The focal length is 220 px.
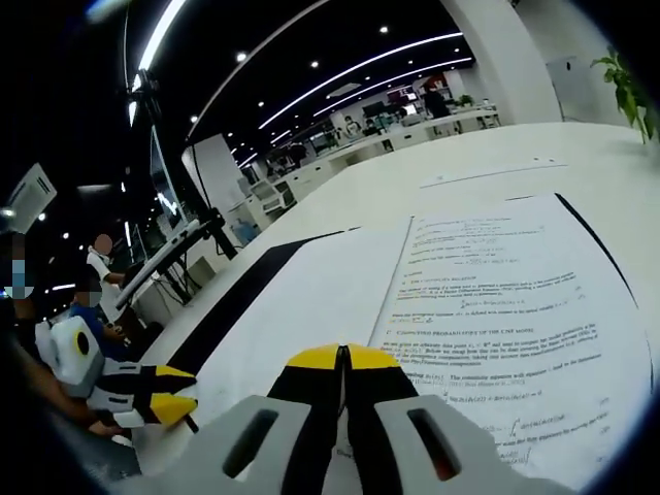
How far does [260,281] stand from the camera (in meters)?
0.311

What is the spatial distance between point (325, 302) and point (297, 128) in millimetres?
6311

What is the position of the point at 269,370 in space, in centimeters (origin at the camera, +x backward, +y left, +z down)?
(-14.3, 5.3, 9.0)

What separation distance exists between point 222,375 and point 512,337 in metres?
0.225

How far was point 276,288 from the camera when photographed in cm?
26.2

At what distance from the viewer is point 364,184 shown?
0.541m

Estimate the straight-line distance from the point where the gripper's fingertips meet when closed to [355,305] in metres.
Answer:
0.046

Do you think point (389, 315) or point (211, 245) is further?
point (211, 245)

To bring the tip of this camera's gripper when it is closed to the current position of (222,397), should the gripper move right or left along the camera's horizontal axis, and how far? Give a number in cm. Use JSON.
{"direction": "left", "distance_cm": 10.1}

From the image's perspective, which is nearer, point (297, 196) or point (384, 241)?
point (384, 241)

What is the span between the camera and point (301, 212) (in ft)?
1.883

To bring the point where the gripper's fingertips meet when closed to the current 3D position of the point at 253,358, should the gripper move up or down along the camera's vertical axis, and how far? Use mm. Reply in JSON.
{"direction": "down", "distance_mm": 30}

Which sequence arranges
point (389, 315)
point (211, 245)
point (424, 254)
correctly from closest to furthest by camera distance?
point (389, 315) < point (424, 254) < point (211, 245)

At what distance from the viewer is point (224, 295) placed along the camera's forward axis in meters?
0.329

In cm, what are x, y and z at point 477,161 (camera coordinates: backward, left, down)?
(-34.4, -28.0, -18.4)

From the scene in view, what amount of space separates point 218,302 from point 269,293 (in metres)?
0.130

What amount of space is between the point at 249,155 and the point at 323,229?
586.7 cm

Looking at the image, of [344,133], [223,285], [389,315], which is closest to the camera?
[389,315]

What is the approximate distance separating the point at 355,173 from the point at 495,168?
528 millimetres

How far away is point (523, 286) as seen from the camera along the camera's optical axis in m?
0.099

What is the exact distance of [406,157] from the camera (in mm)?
649

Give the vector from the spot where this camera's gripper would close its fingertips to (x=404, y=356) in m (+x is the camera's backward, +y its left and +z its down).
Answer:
(0.017, -0.033, -0.004)

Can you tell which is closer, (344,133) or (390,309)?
(390,309)

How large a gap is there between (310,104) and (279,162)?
1957mm

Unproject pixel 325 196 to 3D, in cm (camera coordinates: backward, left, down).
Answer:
(-61.9, 3.8, -16.5)

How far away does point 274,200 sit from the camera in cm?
309.0

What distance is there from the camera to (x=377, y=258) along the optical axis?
0.686 feet
